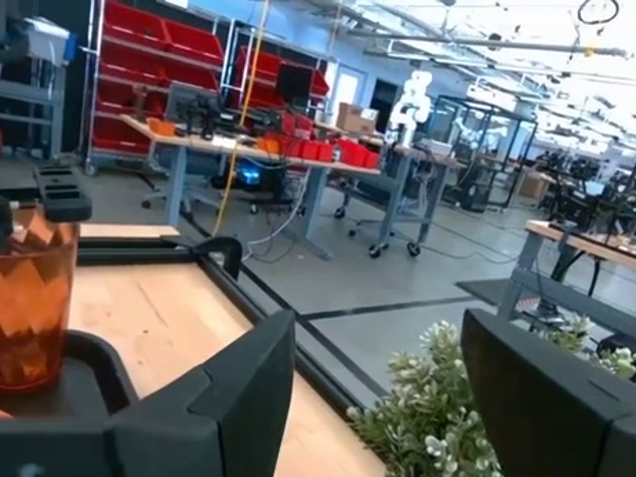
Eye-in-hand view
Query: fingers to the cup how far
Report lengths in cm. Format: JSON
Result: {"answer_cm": 34.7}
